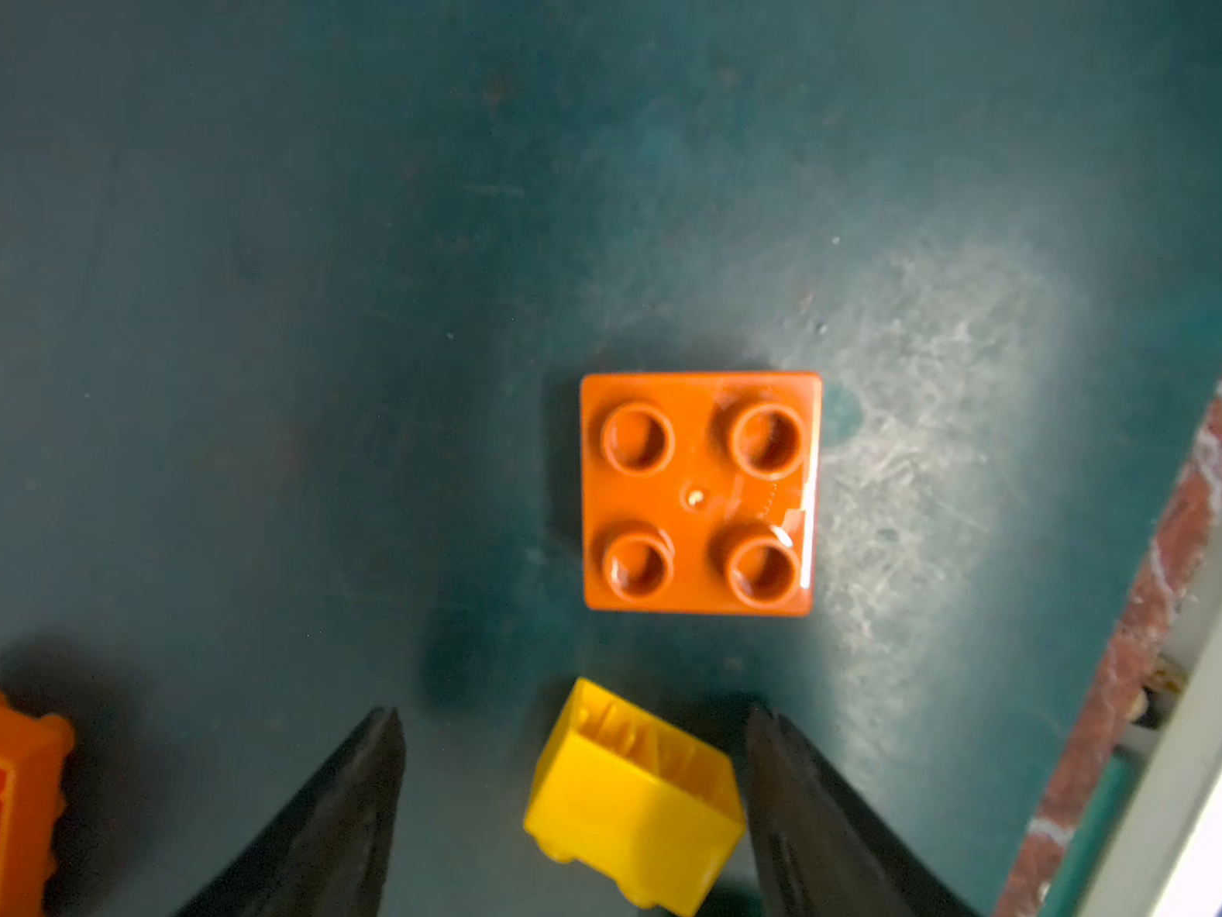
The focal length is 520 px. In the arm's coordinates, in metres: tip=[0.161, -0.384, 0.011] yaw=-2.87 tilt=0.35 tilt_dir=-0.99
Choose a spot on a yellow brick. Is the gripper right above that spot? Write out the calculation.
Yellow brick: at (635, 804)
Going straight down, the gripper lands at: (579, 745)
Offset right in the picture ≈ 0.011 m
Offset up in the picture ≈ 0.002 m
Picture right, in the arm's axes = (cos(yaw), sin(yaw)) = (cos(-2.87), sin(-2.87)) = (-0.963, -0.268)
Picture up, in the arm's axes = (-sin(yaw), cos(yaw)) = (0.268, -0.963)
Move = offset right * picture right + offset up * picture up = 0.011 * (-0.963, -0.268) + 0.002 * (0.268, -0.963) = (-0.010, -0.005) m
Target = tip + move = (0.161, -0.384) + (-0.010, -0.005) = (0.151, -0.389) m
Distance to move = sqrt((-0.010)^2 + (-0.005)^2) = 0.011 m
Lined up (within 0.02 m)? 0.011 < 0.02, so yes
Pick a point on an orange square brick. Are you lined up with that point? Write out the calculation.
Orange square brick: at (700, 494)
Going straight down, the gripper lands at: (579, 745)
Offset right in the picture ≈ 0.019 m
Offset up in the picture ≈ 0.048 m
Picture right, in the arm's axes = (cos(yaw), sin(yaw)) = (cos(-2.87), sin(-2.87)) = (-0.963, -0.268)
Picture up, in the arm's axes = (-sin(yaw), cos(yaw)) = (0.268, -0.963)
Move = offset right * picture right + offset up * picture up = 0.019 * (-0.963, -0.268) + 0.048 * (0.268, -0.963) = (-0.005, -0.051) m
Target = tip + move = (0.161, -0.384) + (-0.005, -0.051) = (0.156, -0.435) m
Distance to move = sqrt((-0.005)^2 + (-0.051)^2) = 0.051 m
Lined up (within 0.02 m)? 0.051 >= 0.02, so no
